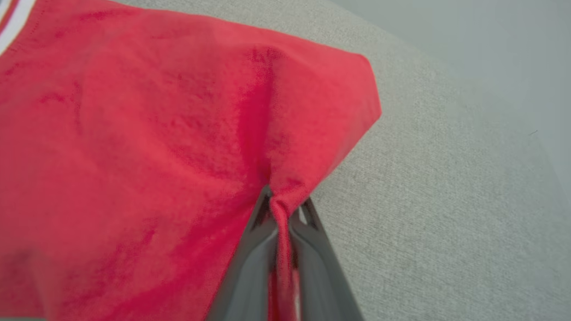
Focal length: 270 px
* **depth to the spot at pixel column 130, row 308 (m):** 0.106
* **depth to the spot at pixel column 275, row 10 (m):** 0.269
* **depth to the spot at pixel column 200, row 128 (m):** 0.143
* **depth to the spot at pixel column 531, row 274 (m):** 0.207
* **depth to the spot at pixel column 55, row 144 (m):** 0.119
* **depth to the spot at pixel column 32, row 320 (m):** 0.103
